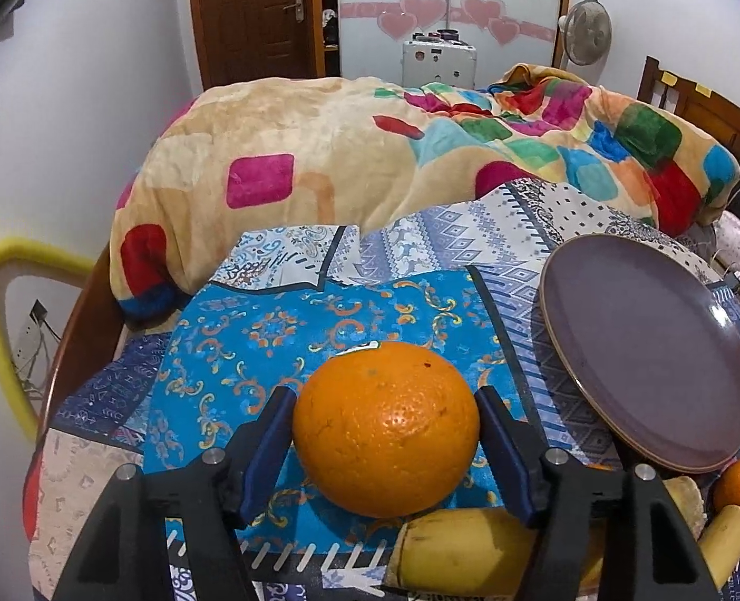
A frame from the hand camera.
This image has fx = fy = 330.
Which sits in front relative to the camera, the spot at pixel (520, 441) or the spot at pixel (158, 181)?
It's the spot at pixel (520, 441).
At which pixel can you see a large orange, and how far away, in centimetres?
(386, 432), 8.4cm
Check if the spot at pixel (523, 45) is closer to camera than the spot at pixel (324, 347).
No.
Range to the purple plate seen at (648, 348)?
It's 14.8cm away.
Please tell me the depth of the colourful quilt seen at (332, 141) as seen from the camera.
Depth: 40.4cm.
